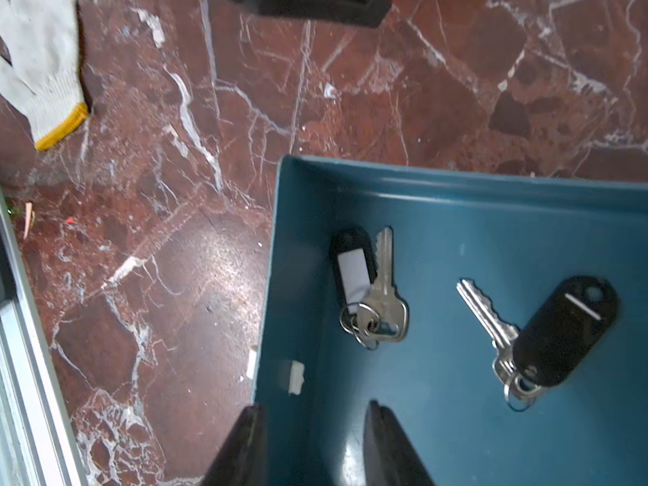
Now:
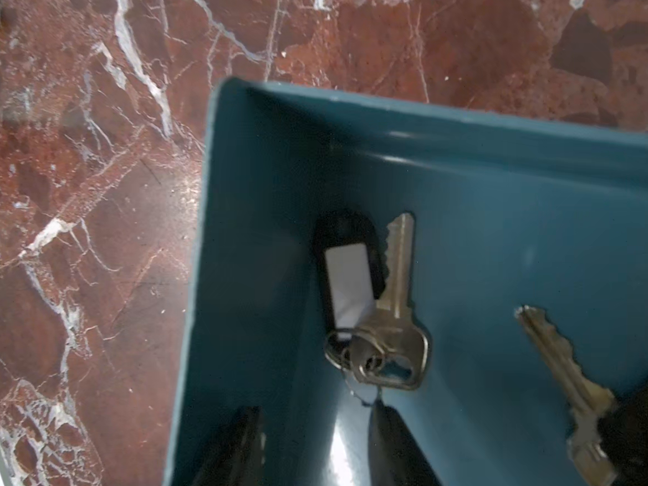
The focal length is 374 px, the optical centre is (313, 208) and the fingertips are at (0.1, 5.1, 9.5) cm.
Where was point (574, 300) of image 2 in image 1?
[494, 274]
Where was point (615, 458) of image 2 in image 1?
[518, 366]
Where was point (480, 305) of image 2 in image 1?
[436, 282]
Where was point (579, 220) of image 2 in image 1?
[490, 226]
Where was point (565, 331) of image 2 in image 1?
[486, 292]
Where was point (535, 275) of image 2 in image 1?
[470, 261]
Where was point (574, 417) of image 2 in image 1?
[496, 346]
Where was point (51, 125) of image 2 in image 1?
[130, 186]
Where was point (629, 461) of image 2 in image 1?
[527, 368]
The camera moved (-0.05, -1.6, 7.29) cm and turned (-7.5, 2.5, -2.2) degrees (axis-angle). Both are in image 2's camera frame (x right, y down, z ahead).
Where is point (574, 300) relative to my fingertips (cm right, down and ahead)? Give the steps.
Match in image 1: (494, 274)
Lens distortion: small
With the camera's turn undone = (494, 274) rotated by (7.5, -2.5, 2.2) degrees = (470, 230)
Shift in x = 470 - 574 = -104 px
Pixels from centre = 470 - 313 = 157 px
Depth = (focal length * move right - pixels from centre * move ahead) / shift = (374 * (-0.05) - 157 * 7.29) / (-104) = (-18.7 - 1144.53) / (-104) = -1163.23 / (-104) = 11.2 cm
Right of the camera ~ 7.9 cm
Down from the camera ~ 2.6 cm
From the fingertips = (right, down, depth) - fingertips = (7.9, 2.6, 11.2) - (0.1, 5.1, 9.5) = (7.8, -2.5, 1.7) cm
If I closed now, would that point be between the fingertips? no
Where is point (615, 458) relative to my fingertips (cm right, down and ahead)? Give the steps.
Match in image 1: (518, 366)
Lens distortion: small
With the camera's turn undone = (518, 366) rotated by (7.5, -2.5, 2.2) degrees = (484, 315)
Shift in y = 315 - 458 = -143 px
Pixels from centre = 315 - 208 = 107 px
Depth = (focal length * move down - pixels from centre * move ahead) / shift = (374 * (-1.6) - 107 * 7.29) / (-143) = (-598.4 - 780.03) / (-143) = -1378.43 / (-143) = 9.6 cm
Right of the camera ~ 7.8 cm
Down from the camera ~ 6.0 cm
From the fingertips = (right, down, depth) - fingertips = (7.8, 6.0, 9.6) - (0.1, 5.1, 9.5) = (7.7, 0.9, 0.1) cm
If I closed now, would that point be between the fingertips? no
